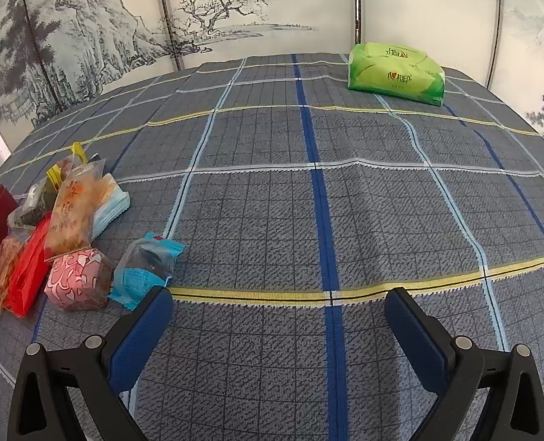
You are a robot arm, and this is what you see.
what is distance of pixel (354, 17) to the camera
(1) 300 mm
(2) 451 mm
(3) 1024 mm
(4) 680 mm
2

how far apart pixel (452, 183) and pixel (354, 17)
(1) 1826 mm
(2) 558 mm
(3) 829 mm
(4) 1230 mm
2

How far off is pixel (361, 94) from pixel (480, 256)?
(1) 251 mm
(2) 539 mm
1

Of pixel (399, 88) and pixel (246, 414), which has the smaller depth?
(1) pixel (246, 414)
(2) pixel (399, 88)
1

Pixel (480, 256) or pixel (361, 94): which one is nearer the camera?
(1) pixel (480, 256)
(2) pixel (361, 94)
1

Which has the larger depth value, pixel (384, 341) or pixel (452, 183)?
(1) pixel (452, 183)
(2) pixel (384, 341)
1

